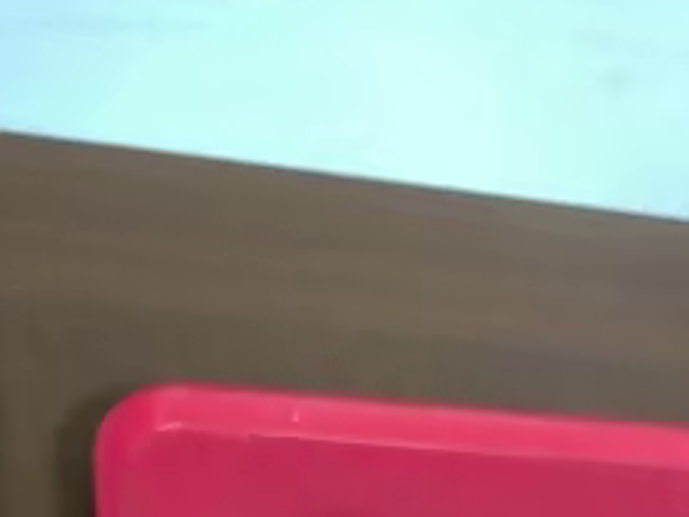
Relative to the camera, point (539,475) sits at a depth of 53 cm.
Point (149,41) has a depth from the camera of 58 cm.
The distance between the lens and point (681,238) is 76 cm.
Along the camera's viewing axis, point (339,133) is 66 cm out.
In camera coordinates, point (158,161) has a depth of 62 cm.
